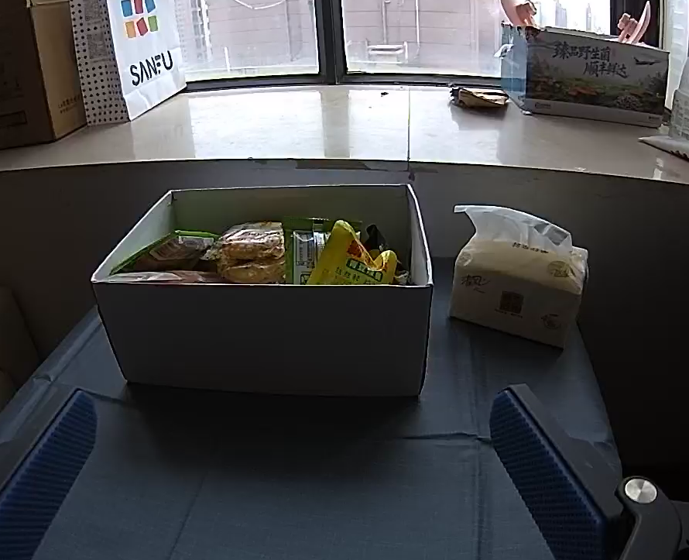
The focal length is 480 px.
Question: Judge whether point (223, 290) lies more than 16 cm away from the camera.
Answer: Yep.

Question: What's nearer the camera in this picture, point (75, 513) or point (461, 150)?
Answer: point (75, 513)

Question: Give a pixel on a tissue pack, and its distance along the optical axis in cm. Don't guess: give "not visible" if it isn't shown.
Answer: (522, 284), 45 cm

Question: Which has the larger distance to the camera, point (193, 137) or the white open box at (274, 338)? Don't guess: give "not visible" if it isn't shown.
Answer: point (193, 137)

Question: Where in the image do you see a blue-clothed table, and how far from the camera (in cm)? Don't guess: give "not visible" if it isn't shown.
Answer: (297, 555), 29 cm

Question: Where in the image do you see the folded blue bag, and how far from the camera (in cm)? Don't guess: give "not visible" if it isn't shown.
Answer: not visible

